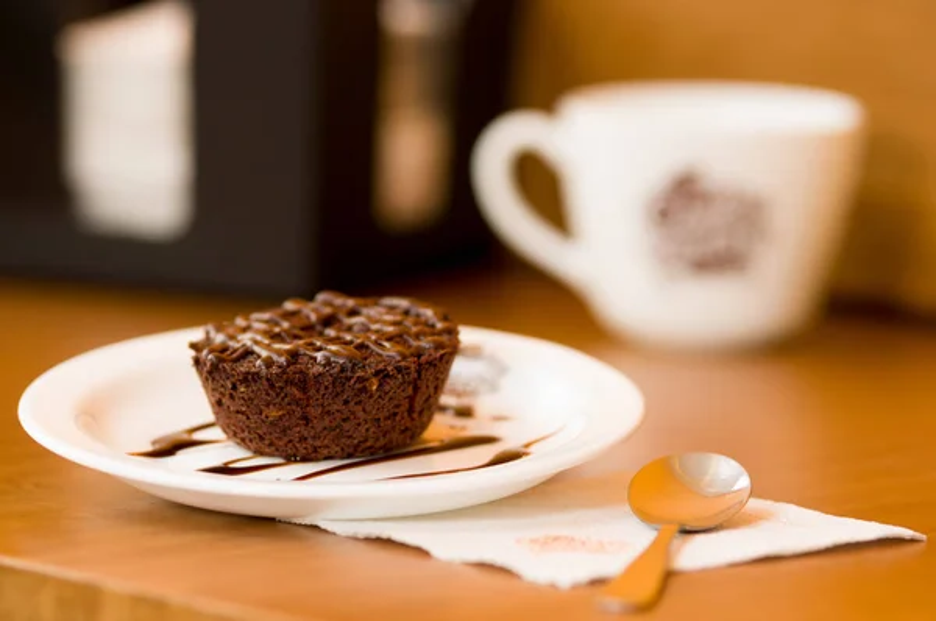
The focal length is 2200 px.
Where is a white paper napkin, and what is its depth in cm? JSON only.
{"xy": [602, 531], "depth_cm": 49.6}
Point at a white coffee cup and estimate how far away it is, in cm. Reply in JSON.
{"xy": [684, 203], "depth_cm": 65.6}
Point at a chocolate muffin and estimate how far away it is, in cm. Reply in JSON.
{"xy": [328, 373], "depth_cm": 52.0}
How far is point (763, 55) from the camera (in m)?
0.75
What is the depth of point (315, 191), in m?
0.68
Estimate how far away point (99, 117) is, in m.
0.72
